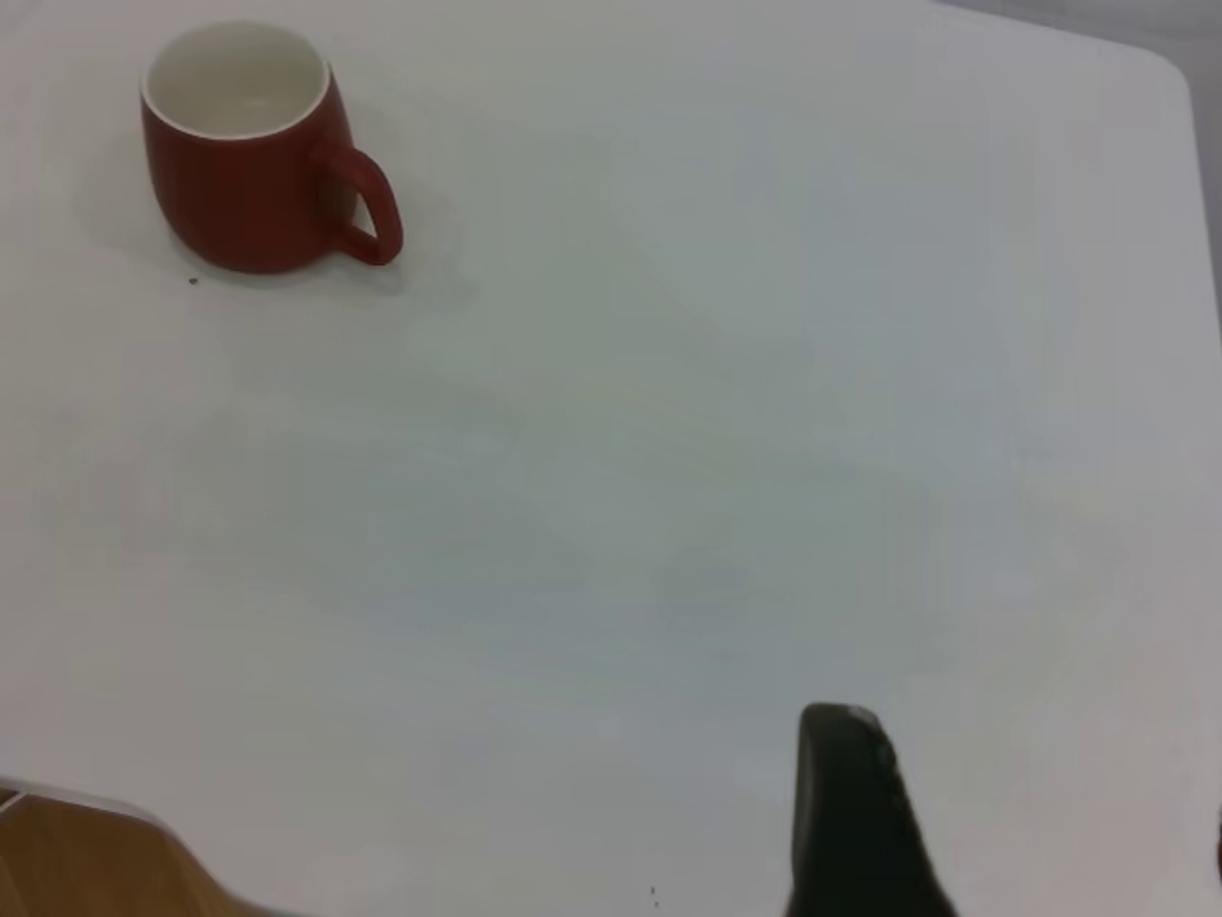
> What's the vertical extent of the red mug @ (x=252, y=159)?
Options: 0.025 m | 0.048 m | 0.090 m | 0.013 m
0.090 m
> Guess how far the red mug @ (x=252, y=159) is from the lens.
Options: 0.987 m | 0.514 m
0.514 m
